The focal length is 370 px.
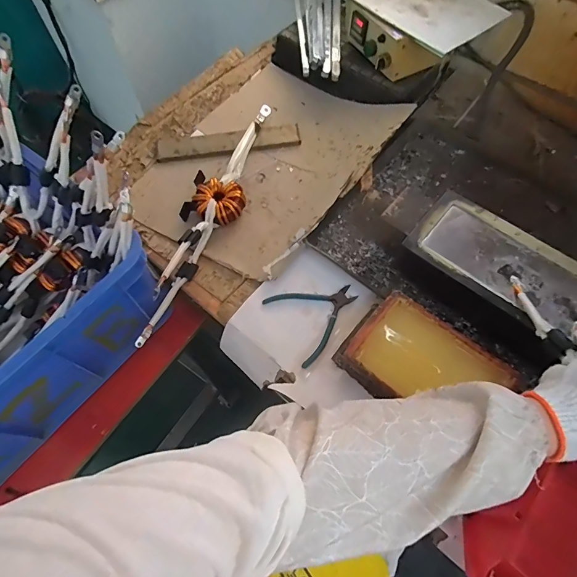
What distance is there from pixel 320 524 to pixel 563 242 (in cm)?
66.1

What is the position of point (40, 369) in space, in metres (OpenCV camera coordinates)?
(-0.338, 0.110, 0.502)

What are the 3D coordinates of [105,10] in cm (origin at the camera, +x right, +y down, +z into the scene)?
(-54.6, -82.7, 109.9)

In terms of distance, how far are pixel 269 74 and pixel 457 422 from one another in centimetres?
88.4

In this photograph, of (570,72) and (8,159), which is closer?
(8,159)

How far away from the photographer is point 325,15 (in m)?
0.88

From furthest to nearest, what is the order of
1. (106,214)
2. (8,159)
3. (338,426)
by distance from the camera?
(8,159) → (106,214) → (338,426)

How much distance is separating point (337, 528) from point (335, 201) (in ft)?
1.75

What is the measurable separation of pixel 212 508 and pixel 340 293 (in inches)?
17.53

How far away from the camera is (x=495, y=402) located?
0.30 m

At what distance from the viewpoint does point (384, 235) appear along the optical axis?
66.0 centimetres

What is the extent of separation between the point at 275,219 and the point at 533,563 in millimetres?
601

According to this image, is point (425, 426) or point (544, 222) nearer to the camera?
point (425, 426)

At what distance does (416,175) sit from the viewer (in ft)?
2.40

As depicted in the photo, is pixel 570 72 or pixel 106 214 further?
pixel 570 72

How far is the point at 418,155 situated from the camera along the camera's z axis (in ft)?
2.48

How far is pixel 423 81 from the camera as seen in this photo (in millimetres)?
802

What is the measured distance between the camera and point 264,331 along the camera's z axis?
59.0 cm

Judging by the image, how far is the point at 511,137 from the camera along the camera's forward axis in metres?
0.78

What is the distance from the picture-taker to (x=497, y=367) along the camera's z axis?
50.0cm

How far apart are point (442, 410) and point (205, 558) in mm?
213

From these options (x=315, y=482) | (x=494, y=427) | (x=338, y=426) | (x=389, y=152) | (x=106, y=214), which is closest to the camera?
(x=315, y=482)

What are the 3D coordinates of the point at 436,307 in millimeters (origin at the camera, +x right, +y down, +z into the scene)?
(239, 30, 598)
